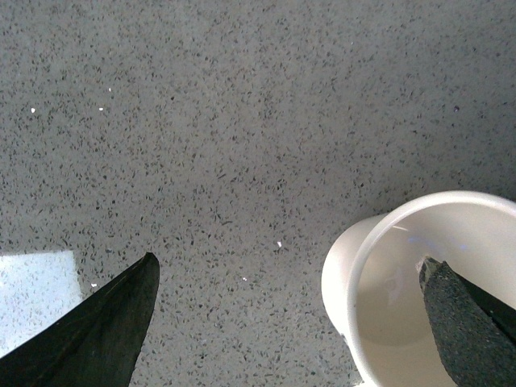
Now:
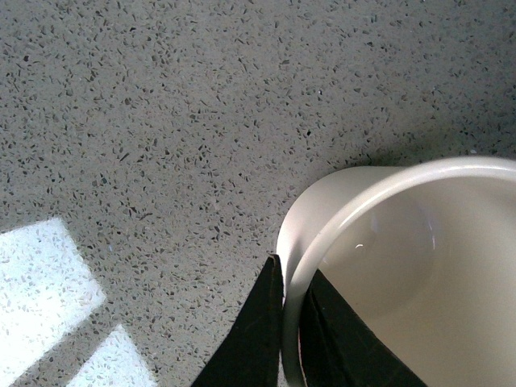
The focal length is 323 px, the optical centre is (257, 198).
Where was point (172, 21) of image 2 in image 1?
[278, 93]
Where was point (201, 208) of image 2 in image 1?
[271, 224]
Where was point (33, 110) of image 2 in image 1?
[168, 132]
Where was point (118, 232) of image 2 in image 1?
[205, 230]
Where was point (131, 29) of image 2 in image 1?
[249, 93]
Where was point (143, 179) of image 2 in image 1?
[233, 194]
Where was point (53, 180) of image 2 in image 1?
[168, 182]
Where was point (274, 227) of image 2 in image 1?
[324, 251]
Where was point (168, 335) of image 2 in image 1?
[222, 324]
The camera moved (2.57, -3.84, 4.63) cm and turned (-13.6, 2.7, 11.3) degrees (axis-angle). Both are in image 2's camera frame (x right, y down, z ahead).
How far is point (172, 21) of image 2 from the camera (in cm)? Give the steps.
Same point in image 1: (278, 93)
Lens distortion: small
With the camera's turn undone = (278, 93) rotated by (13.6, -2.7, -11.3) degrees = (233, -1)
Disparity in x = 233 − 172 = 61 px
Pixels from centre = 233 − 257 = -24 px
Depth = (focal length × move right − pixels from centre × move ahead) ÷ disparity = (323 × 2.57 − (-24) × 4.63) ÷ 61 = (830.11 − (-111.12)) ÷ 61 = 941.23 ÷ 61 = 15.4 cm
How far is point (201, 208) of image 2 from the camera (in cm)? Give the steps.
Same point in image 1: (271, 224)
Lens distortion: small
With the camera's turn undone = (271, 224) rotated by (13.6, -2.7, -11.3) degrees = (253, 146)
Disparity in y = 146 − 208 = -62 px
Pixels from centre = 146 − 198 = -52 px
Depth = (focal length × move down − pixels from centre × move ahead) ÷ disparity = (323 × (-3.84) − (-52) × 4.63) ÷ (-62) = (-1240.32 − (-240.76)) ÷ (-62) = -999.56 ÷ (-62) = 16.1 cm
